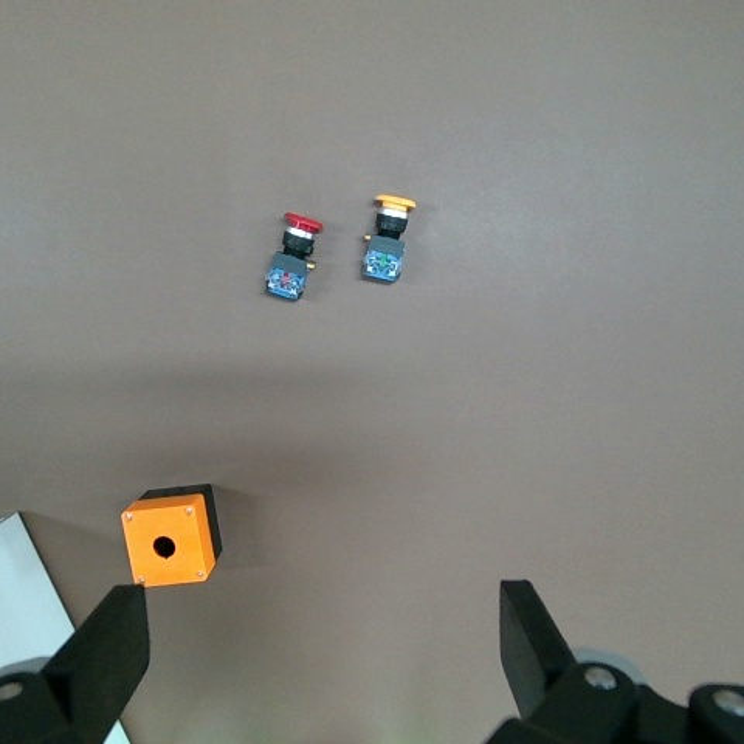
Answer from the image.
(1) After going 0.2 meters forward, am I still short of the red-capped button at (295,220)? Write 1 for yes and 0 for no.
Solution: 1
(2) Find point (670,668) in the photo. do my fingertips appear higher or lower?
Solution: higher
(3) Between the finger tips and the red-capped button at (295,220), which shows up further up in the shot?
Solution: the red-capped button at (295,220)
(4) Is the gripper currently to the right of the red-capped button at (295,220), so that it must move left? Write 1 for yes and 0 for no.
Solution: 1
